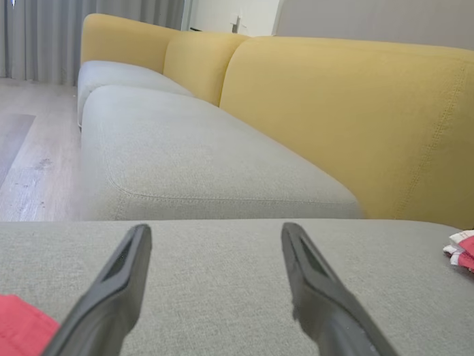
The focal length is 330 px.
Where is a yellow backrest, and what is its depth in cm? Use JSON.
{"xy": [402, 115], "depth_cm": 69.9}
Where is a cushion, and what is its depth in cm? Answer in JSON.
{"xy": [178, 163], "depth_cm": 61.7}
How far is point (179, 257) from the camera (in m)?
0.305
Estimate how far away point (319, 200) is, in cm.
66.3
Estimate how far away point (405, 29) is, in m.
1.048
